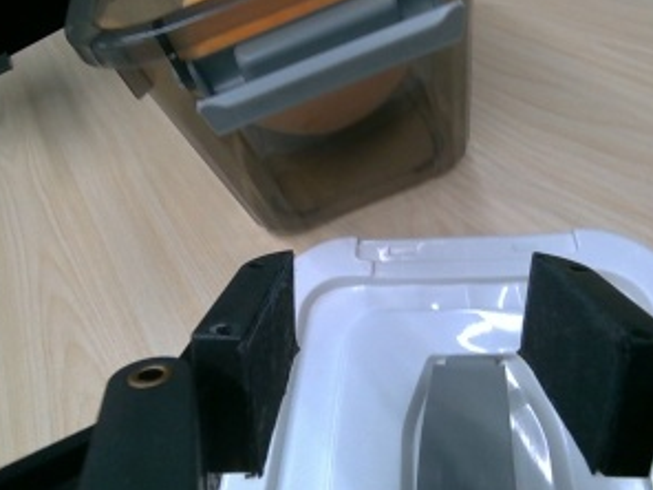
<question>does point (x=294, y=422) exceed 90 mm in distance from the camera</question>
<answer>yes</answer>
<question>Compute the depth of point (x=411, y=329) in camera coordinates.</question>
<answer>192 mm</answer>
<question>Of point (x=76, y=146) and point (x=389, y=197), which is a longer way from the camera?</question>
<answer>point (x=76, y=146)</answer>
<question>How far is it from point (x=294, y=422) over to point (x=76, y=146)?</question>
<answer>318 mm</answer>
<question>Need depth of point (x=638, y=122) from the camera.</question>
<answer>240 mm</answer>
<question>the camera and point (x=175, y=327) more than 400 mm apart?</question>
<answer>no</answer>
